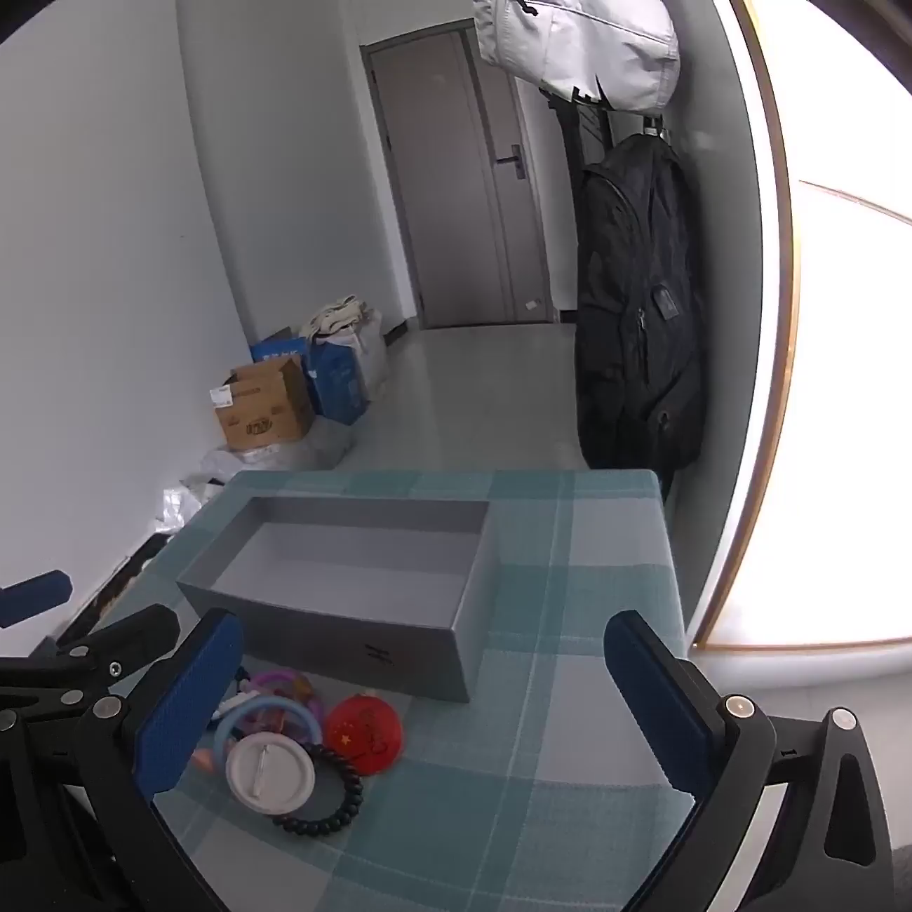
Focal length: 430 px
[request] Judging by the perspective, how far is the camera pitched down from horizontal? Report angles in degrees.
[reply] approx. 29 degrees
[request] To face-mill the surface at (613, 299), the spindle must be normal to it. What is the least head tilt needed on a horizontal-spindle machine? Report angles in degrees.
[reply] approx. 4 degrees
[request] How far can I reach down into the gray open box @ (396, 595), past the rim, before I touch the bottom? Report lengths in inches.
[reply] approx. 2.4 in
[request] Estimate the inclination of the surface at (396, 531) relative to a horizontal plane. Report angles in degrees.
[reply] approx. 85 degrees
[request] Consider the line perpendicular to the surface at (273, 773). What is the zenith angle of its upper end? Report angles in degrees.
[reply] approx. 29 degrees
